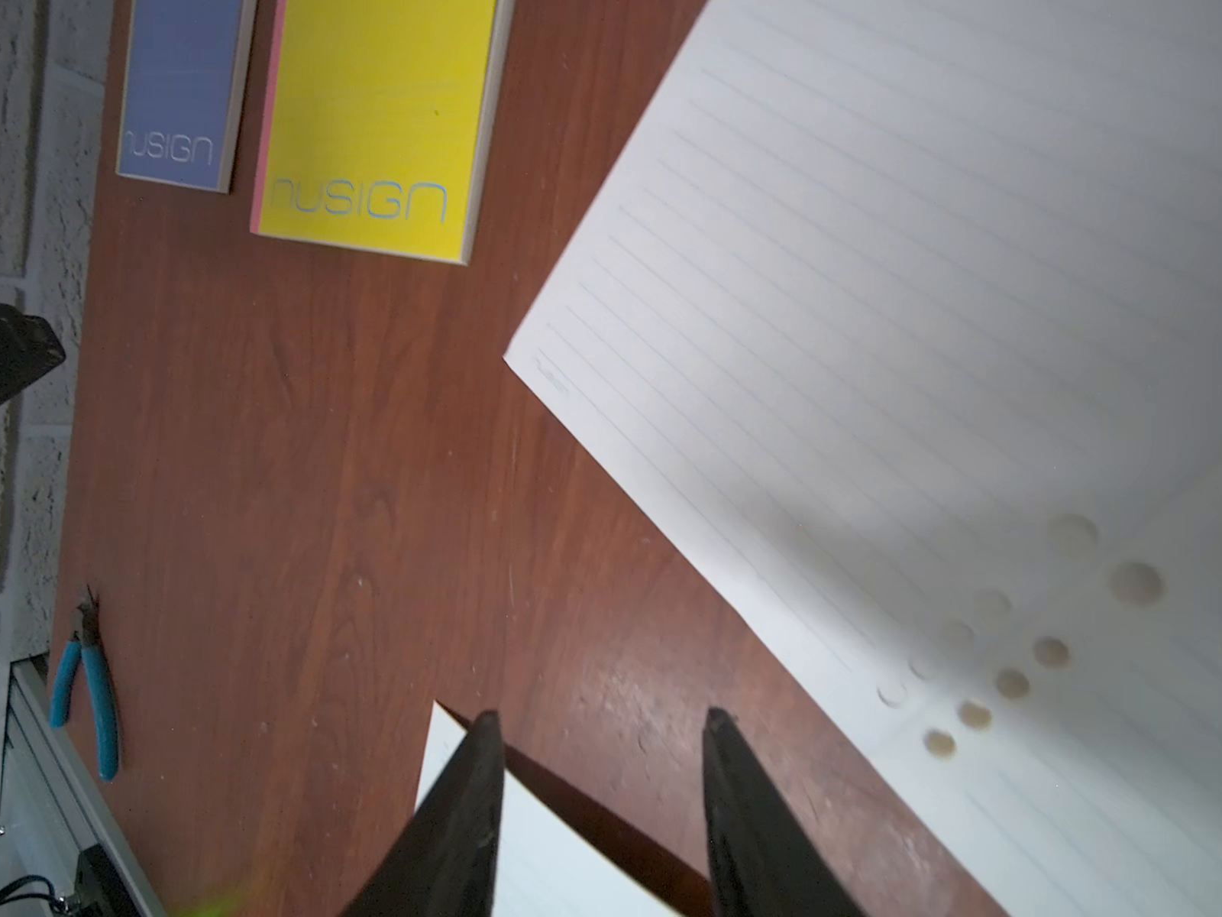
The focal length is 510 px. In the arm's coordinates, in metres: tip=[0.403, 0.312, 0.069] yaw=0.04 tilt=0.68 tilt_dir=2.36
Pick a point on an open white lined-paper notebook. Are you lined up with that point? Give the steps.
Open white lined-paper notebook: pixel (932, 279)
Where the gripper would land if lowered straight down: (710, 657)
Gap right in the image ≈ 0.052 m
Gap up in the image ≈ 0.088 m
Image right, in the arm's axes = (cos(yaw), sin(yaw)) = (cos(0.04), sin(0.04)) = (0.999, 0.040)
Image up, in the arm's axes = (-sin(yaw), cos(yaw)) = (-0.040, 0.999)
Move = gap right × image right + gap up × image up = 0.052 × (0.999, 0.040) + 0.088 × (-0.040, 0.999) = (0.048, 0.090) m
New position = tip + move = (0.403, 0.312) + (0.048, 0.090) = (0.451, 0.402) m
Distance to move = √(0.048² + 0.090²) = 0.102 m
Lined up (within 0.02 m)? 0.102 ≥ 0.02, so no
